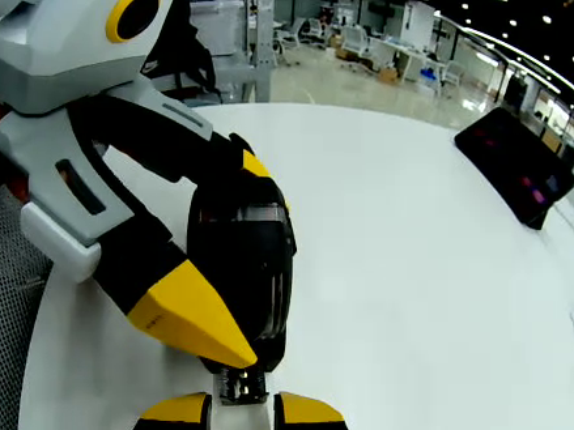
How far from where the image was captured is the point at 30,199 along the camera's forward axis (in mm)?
60

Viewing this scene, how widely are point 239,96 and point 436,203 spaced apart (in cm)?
93.9

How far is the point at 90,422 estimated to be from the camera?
0.095m

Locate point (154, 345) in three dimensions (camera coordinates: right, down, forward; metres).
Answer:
(-0.080, 0.080, 0.143)

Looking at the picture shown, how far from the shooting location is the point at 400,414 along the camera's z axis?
12.8cm

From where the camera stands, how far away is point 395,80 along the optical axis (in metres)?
3.372

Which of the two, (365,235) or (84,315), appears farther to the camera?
(365,235)

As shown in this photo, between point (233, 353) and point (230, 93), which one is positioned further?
point (230, 93)

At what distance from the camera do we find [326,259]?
8.22 inches

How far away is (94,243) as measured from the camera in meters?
0.072

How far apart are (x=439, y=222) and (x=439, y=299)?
100 millimetres

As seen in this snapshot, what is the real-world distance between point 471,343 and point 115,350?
0.859 ft

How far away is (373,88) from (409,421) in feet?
11.685

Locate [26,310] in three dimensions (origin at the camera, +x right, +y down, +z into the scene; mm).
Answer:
(-208, 70, 139)

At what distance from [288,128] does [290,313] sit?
0.266 metres

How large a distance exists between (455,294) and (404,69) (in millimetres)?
4050

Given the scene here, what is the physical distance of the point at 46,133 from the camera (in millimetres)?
71

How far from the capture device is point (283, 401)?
87mm

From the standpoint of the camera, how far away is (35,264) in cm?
16.5

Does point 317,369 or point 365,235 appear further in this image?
point 365,235

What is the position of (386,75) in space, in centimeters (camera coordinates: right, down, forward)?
(143.4, -196.9, 335.2)

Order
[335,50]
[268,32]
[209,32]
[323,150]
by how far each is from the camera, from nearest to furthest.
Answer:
[323,150] < [268,32] < [209,32] < [335,50]

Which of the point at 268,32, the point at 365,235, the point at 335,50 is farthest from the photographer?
the point at 335,50
